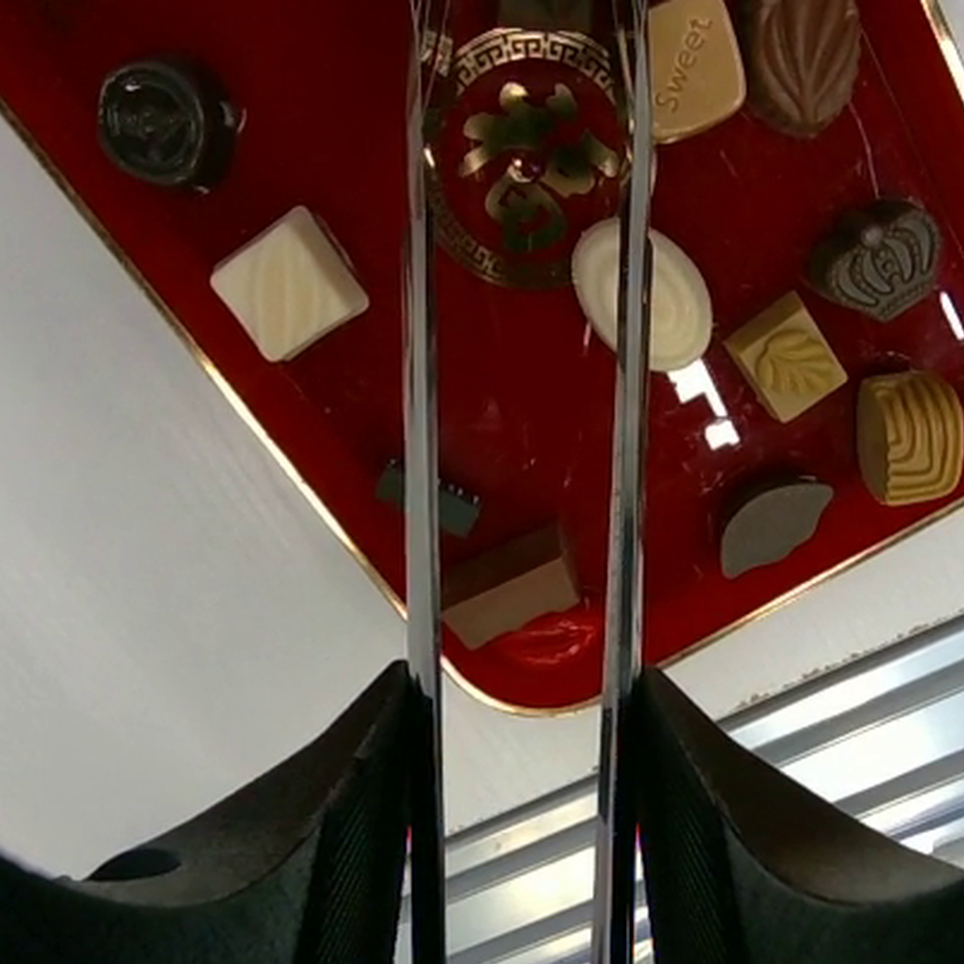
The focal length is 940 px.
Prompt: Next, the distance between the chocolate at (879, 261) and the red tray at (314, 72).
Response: 12.9 centimeters.

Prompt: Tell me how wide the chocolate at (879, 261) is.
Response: 2.5 centimeters.

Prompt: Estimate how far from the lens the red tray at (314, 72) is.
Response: 20.1 centimeters.

